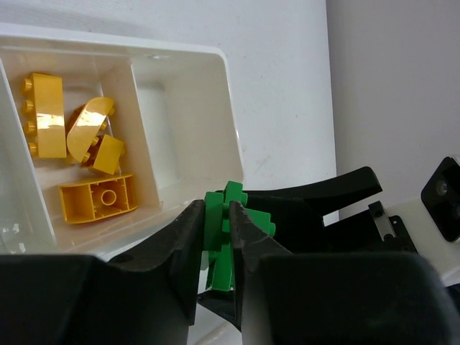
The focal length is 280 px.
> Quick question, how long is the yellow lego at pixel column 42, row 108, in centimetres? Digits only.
6.2
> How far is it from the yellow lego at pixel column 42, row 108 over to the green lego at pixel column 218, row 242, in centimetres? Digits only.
17.3
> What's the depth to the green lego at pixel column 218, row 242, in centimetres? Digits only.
14.3
